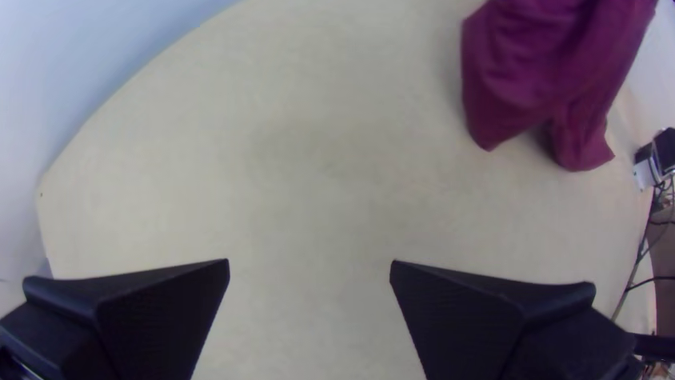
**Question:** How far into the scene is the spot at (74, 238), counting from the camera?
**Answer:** 250 millimetres

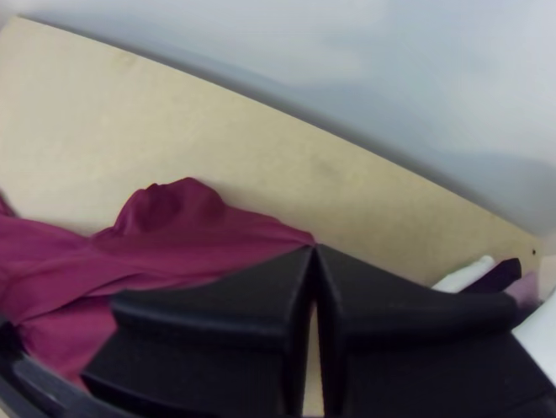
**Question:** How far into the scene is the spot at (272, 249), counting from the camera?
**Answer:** 254 millimetres

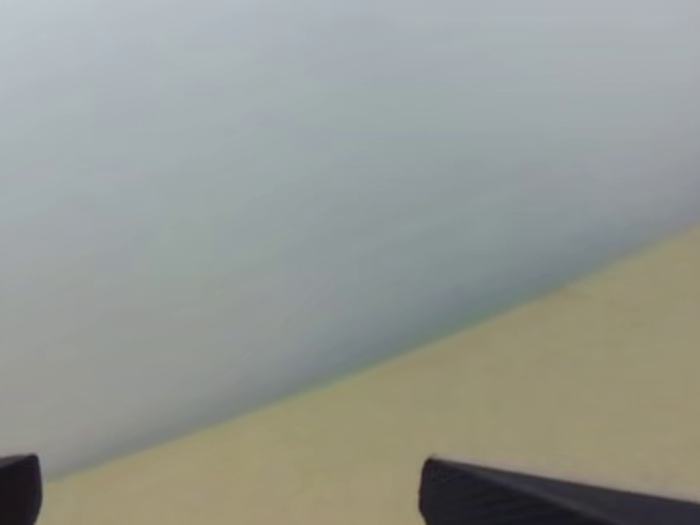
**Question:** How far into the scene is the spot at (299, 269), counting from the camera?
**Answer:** 587 millimetres

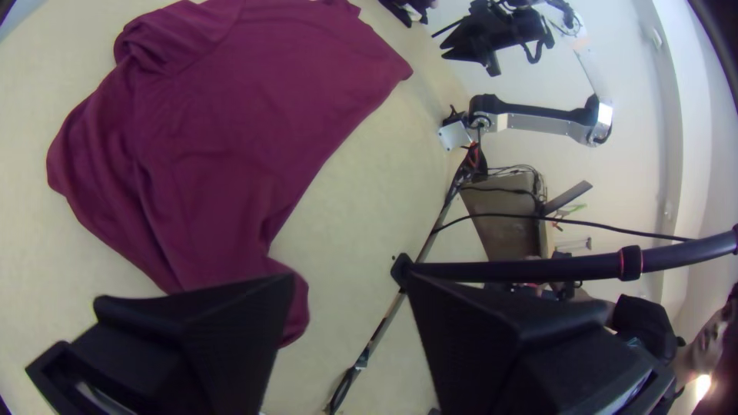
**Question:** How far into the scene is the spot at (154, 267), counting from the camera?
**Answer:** 203 millimetres

